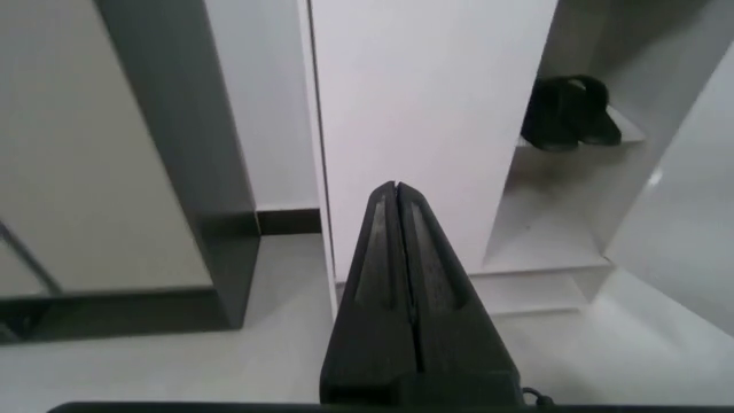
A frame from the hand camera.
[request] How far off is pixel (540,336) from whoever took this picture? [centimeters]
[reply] 68.4 cm.
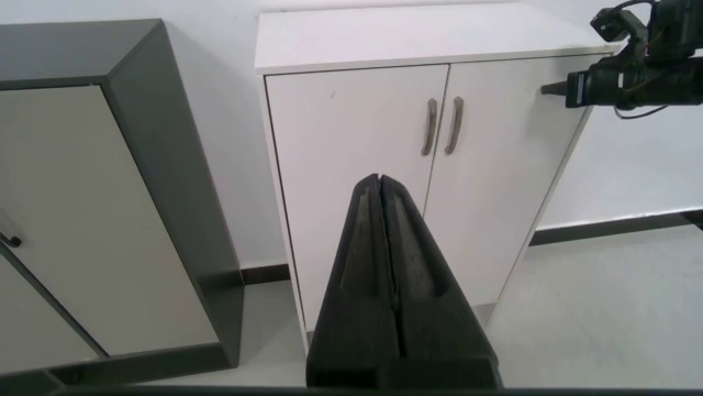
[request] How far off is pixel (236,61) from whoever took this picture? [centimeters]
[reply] 67.9 cm.
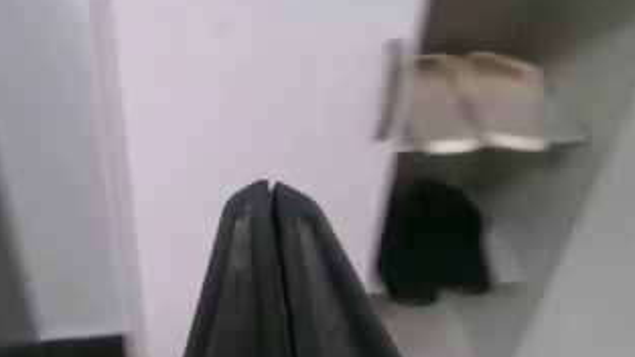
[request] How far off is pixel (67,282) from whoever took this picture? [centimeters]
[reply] 94.5 cm.
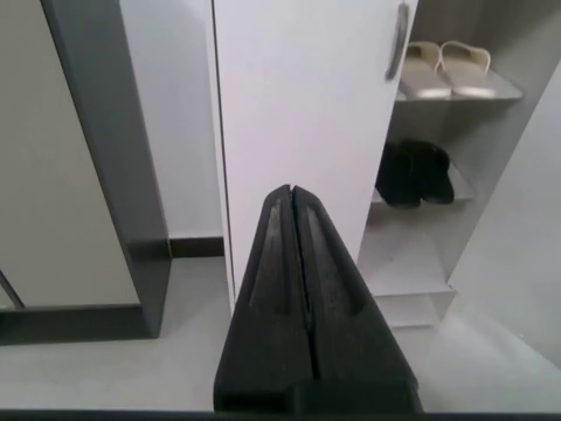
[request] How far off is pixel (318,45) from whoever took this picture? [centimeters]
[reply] 48.6 cm.
